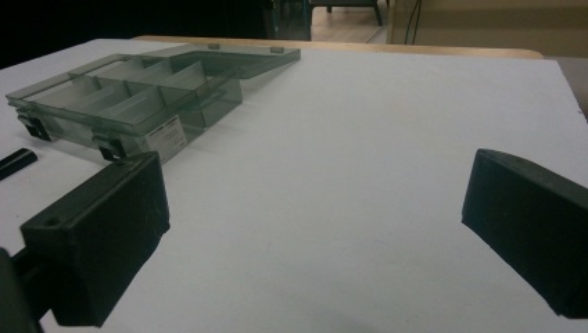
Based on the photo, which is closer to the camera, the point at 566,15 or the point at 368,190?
the point at 368,190

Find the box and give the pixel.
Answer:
[131,95]

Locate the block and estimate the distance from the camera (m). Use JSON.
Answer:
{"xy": [15, 163], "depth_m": 0.261}

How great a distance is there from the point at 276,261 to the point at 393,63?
29.9cm

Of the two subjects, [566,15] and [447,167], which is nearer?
[447,167]

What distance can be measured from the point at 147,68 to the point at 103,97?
6.0cm

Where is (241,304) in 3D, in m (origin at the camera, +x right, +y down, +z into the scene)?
(-0.025, 0.068, 0.148)

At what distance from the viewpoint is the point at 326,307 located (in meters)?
0.143

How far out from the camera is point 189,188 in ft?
0.731

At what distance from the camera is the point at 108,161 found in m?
0.263

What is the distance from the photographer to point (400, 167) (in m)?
0.217

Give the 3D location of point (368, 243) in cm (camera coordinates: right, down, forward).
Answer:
(4.2, 4.3, 16.9)

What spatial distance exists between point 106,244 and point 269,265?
110mm

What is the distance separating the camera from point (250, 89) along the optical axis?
35.3 centimetres

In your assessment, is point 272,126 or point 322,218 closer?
point 322,218

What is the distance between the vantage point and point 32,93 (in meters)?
0.314

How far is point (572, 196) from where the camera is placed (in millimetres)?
62

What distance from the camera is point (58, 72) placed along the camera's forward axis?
18.90 inches

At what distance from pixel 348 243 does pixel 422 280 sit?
0.041 metres
